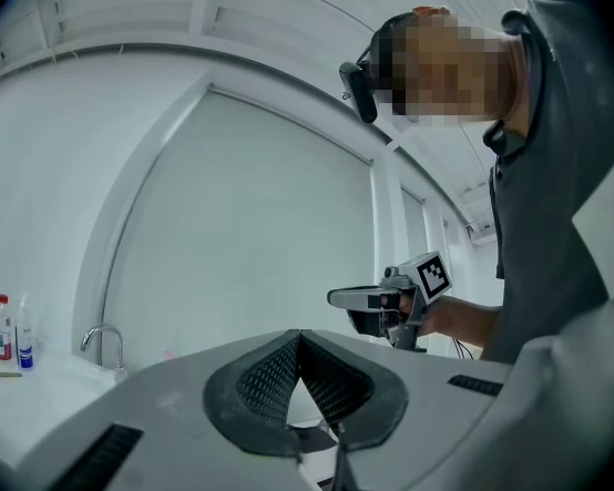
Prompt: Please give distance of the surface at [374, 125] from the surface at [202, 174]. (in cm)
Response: 149.1 cm

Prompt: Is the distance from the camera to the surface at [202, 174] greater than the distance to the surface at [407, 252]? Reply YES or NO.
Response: NO

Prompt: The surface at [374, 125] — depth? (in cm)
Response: 131.4 cm

